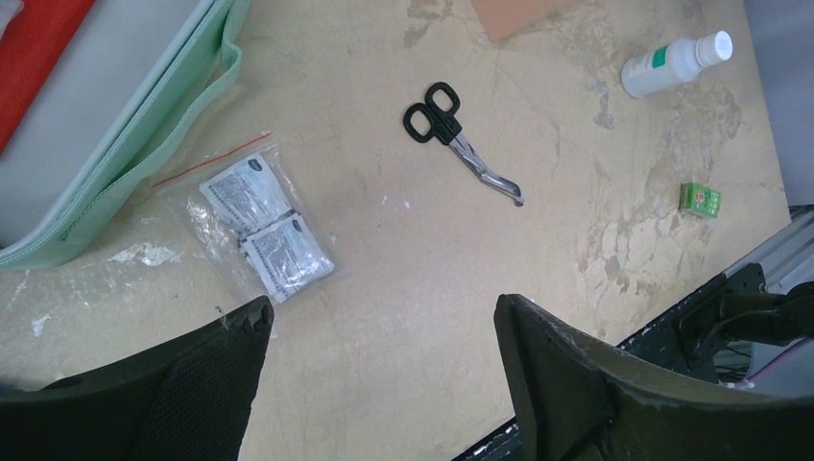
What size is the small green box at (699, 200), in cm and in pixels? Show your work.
Real size: about 5.4 cm
Edges: (680, 194), (719, 207)
Size in the image = sqrt((719 - 680)^2 + (207 - 194)^2) = 41 px
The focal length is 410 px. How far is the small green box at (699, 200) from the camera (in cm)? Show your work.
Distance = focal length * real size / size in the image = 410 * 5.4 / 41 = 54.0 cm
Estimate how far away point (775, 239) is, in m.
0.618
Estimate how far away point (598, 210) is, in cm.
45.9
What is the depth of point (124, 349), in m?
0.269
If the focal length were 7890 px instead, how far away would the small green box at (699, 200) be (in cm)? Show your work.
Distance = focal length * real size / size in the image = 7890 * 5.4 / 41 = 1039.2 cm
